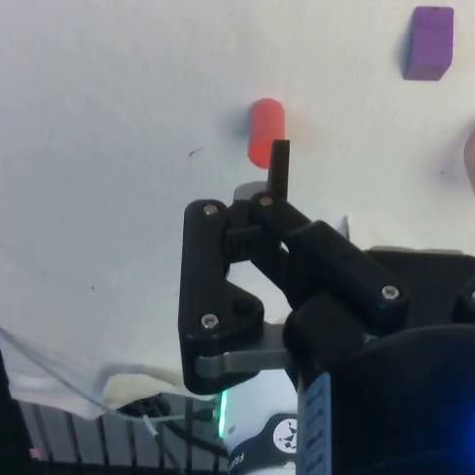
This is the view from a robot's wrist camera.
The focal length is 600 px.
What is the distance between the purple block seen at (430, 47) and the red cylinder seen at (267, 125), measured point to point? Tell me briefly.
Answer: It comes to 13.4 cm.
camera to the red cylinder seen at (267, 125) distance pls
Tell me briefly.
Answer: The depth is 46.8 cm.
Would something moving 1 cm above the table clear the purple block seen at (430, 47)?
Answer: no
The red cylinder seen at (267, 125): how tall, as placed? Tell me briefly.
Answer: I'd say 6.2 cm.
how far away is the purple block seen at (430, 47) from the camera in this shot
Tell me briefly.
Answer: Roughly 44.5 cm.
